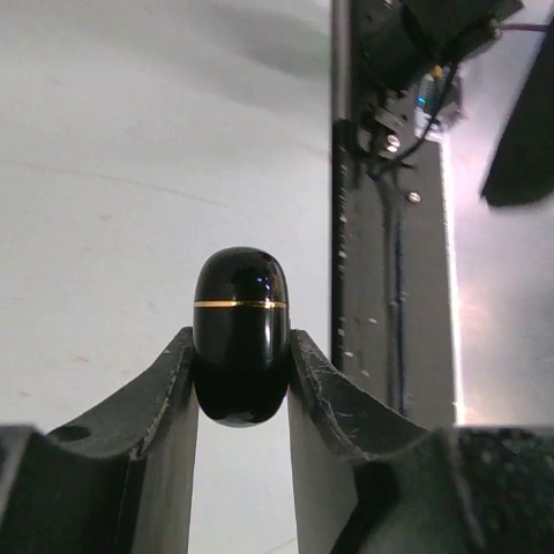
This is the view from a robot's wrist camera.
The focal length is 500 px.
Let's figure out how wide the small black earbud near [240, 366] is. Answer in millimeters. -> 21
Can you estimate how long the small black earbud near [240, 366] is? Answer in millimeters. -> 42
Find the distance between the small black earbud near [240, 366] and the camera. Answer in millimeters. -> 110
